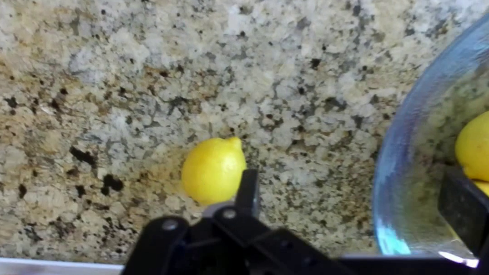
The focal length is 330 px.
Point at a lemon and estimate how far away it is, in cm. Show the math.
Position in the image: (215, 163)
Opposite edges: (181, 177), (246, 163)
Size in pixels = √((246 - 181)² + (177 - 163)²) = 66 px
Real size ≈ 6.0 cm
Distance = focal length · real size / size in pixels = 330 · 6.0 / 66 = 30.0 cm
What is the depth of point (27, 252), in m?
0.402
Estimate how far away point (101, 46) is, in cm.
32.0
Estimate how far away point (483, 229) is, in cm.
12.6
